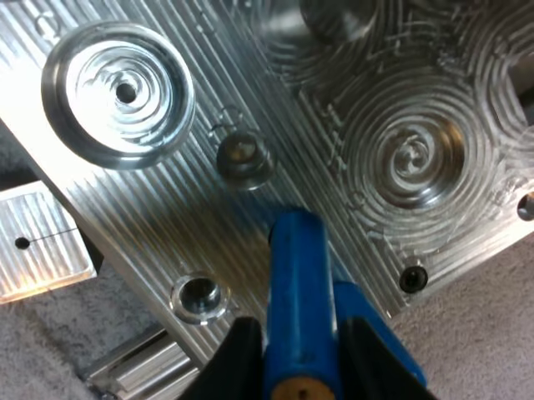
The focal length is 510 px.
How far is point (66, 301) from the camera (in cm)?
21.7
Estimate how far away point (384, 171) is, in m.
0.162
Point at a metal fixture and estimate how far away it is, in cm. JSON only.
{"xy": [395, 129], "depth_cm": 15.7}
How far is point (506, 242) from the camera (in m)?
0.179
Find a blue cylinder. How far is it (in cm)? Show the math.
Position in the image: (301, 316)
Opposite edges: (269, 305), (333, 305)
Apparent size = 333 - 269 = 64 px
True size ≈ 1.4 cm
Distance from the camera = focal length * true size / apparent size = 510 * 1.4 / 64 = 11.2 cm
